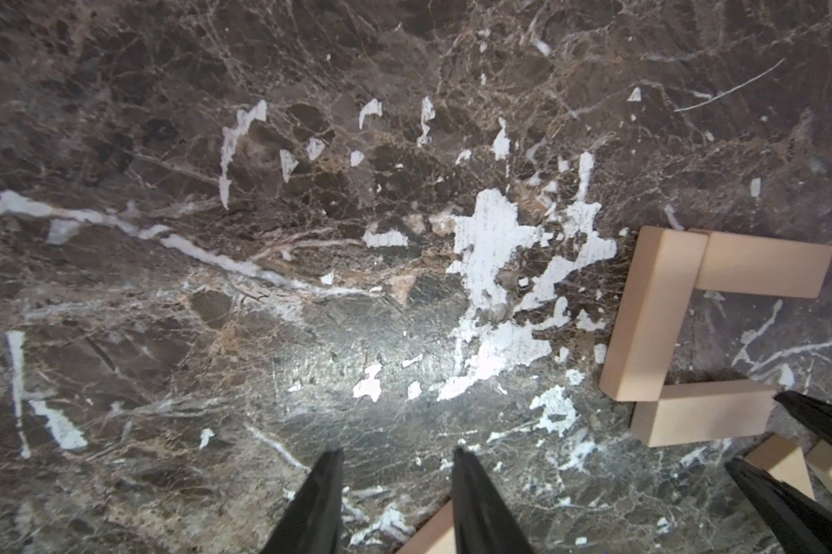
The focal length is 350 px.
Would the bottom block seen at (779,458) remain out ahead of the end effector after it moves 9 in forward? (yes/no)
no
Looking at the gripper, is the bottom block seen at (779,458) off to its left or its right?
right
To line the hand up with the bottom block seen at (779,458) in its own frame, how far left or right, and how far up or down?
right by 10.1 in; down by 4.8 in
